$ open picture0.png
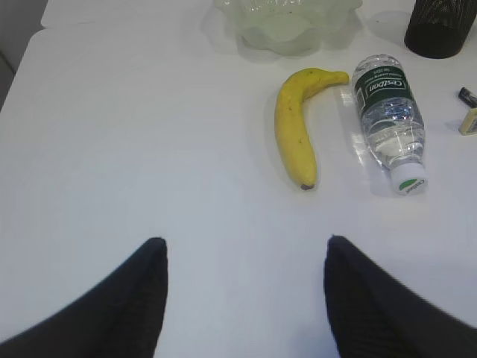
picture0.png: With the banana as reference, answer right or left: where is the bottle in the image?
right

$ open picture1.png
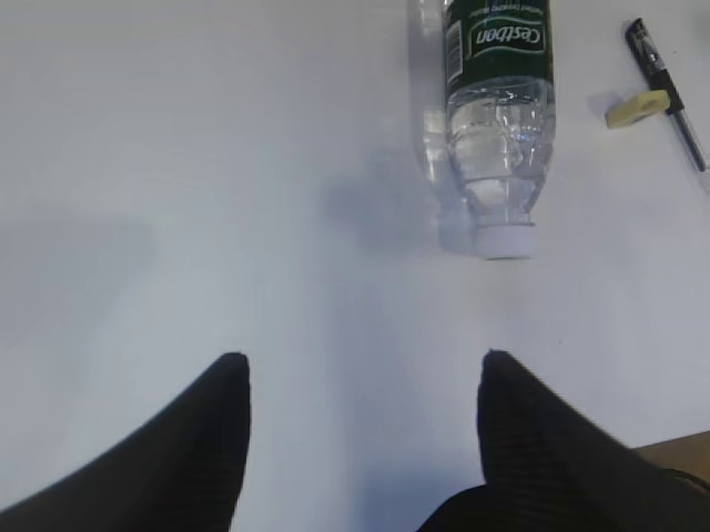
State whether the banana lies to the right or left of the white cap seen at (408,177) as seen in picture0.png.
left

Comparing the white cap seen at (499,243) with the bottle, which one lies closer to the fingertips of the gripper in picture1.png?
the white cap

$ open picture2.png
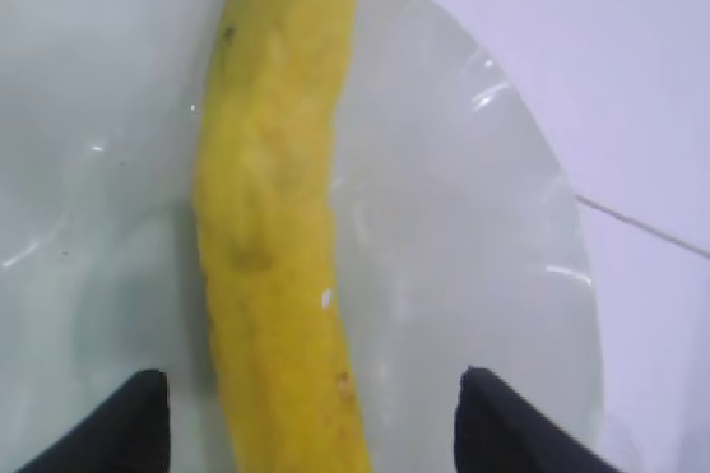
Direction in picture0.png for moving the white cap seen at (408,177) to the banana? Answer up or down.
up

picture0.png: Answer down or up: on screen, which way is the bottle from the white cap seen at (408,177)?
up

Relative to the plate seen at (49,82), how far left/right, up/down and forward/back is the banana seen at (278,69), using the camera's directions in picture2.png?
right by 6.7 cm, then up by 0.1 cm, then back by 0.9 cm

